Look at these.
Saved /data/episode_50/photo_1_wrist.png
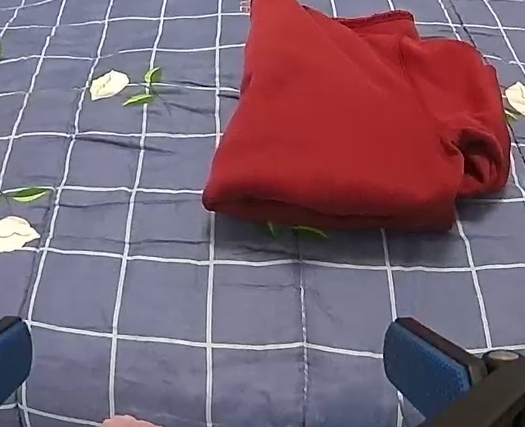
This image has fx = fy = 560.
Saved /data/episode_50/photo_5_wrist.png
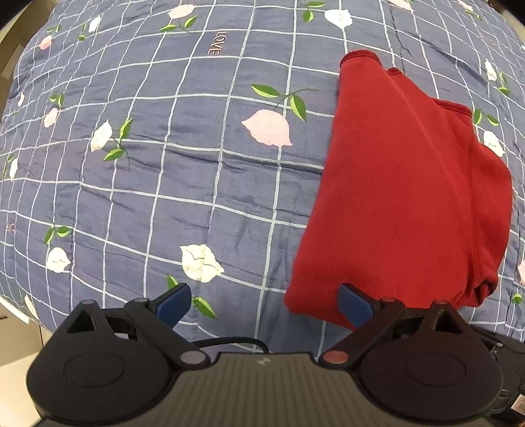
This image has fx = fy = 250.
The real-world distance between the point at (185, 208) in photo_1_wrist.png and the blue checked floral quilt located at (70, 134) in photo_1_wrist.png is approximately 15 cm.
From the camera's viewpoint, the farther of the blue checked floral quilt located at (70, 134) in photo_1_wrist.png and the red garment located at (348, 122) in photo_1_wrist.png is the blue checked floral quilt.
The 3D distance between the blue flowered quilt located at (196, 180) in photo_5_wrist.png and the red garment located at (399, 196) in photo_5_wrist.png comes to 20 cm.
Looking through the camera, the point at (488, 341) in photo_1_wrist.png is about 37 cm away.
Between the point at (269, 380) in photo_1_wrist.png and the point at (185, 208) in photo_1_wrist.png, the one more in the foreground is the point at (269, 380) in photo_1_wrist.png.
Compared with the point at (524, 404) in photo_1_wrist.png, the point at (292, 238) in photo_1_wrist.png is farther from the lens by 34 cm.
